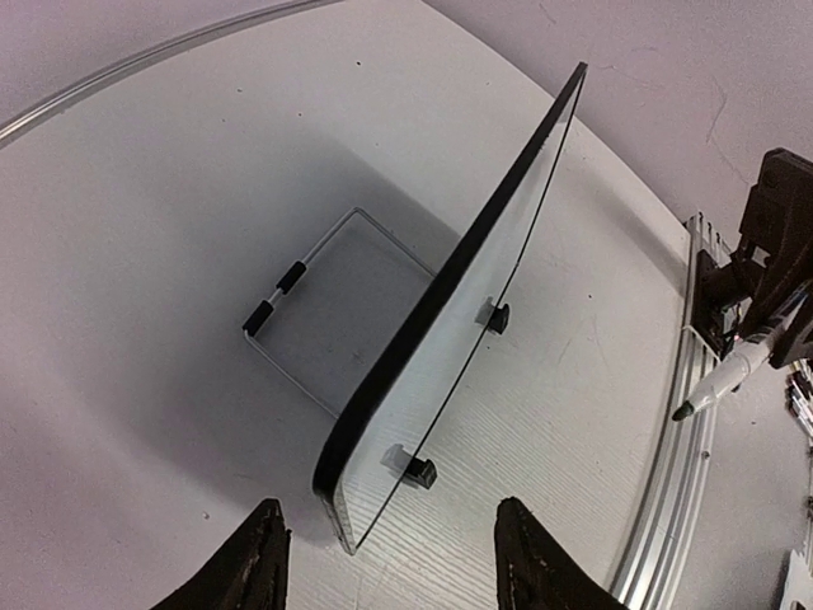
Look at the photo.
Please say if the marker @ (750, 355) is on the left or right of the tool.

Right.

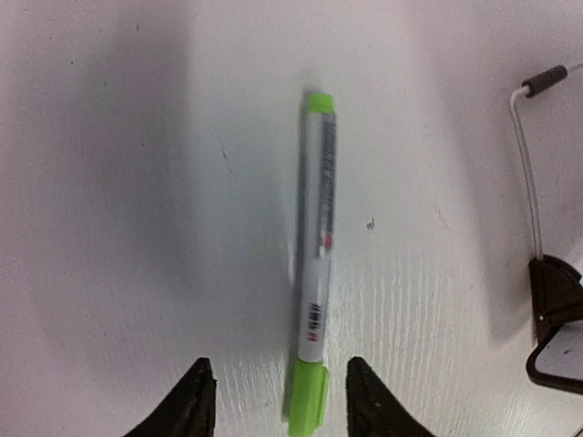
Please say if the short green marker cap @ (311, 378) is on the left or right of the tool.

Right.

